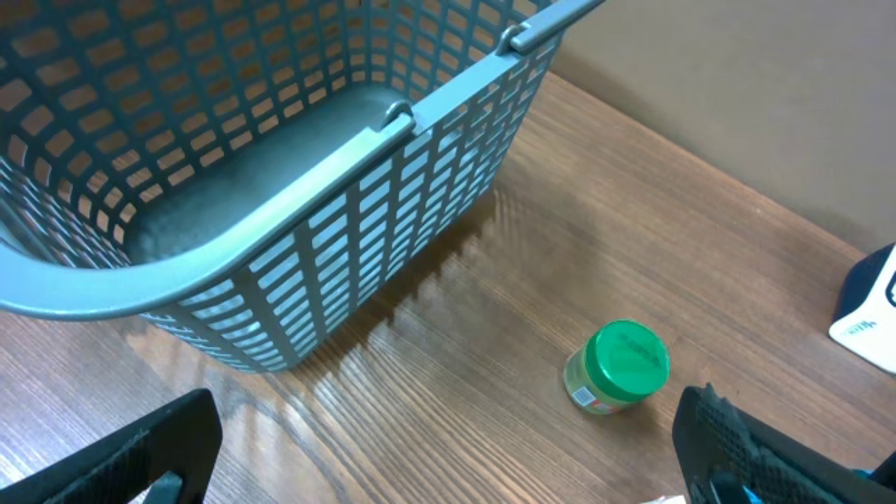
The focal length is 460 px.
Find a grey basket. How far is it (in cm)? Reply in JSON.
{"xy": [254, 142], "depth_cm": 52.8}
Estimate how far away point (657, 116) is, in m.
0.657
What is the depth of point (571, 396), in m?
0.438
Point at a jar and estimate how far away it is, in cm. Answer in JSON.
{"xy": [618, 368], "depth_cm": 37.5}
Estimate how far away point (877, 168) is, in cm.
52.9
